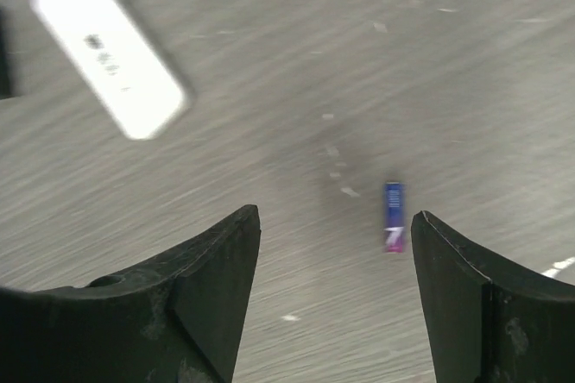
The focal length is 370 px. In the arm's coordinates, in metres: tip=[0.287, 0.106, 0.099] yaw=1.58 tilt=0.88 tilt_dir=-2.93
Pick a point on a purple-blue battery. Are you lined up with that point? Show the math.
Purple-blue battery: pixel (394, 188)
Where the gripper would land if lowered straight down: (370, 200)
Offset right in the picture: about 0.016 m
Offset up in the picture: about 0.009 m
Picture right, in the arm's axes = (cos(yaw), sin(yaw)) = (cos(1.58), sin(1.58)) = (-0.009, 1.000)
Picture up, in the arm's axes = (-sin(yaw), cos(yaw)) = (-1.000, -0.009)
Move = offset right * picture right + offset up * picture up = 0.016 * (-0.009, 1.000) + 0.009 * (-1.000, -0.009) = (-0.009, 0.016) m
Target = tip + move = (0.287, 0.106) + (-0.009, 0.016) = (0.278, 0.122) m
Length of the move = sqrt((-0.009)^2 + 0.016^2) = 0.018 m
Lined up (within 0.02 m)? 0.018 < 0.02, so yes
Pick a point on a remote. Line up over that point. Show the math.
Remote: pixel (137, 89)
Where the gripper would land if lowered straight down: (370, 200)
Offset right in the picture: about -0.148 m
Offset up in the picture: about 0.070 m
Picture right, in the arm's axes = (cos(yaw), sin(yaw)) = (cos(1.58), sin(1.58)) = (-0.009, 1.000)
Picture up, in the arm's axes = (-sin(yaw), cos(yaw)) = (-1.000, -0.009)
Move = offset right * picture right + offset up * picture up = -0.148 * (-0.009, 1.000) + 0.070 * (-1.000, -0.009) = (-0.069, -0.149) m
Target = tip + move = (0.287, 0.106) + (-0.069, -0.149) = (0.218, -0.043) m
Length of the move = sqrt((-0.069)^2 + (-0.149)^2) = 0.164 m
Lined up before moving (within 0.02 m)? 0.164 >= 0.02, so no
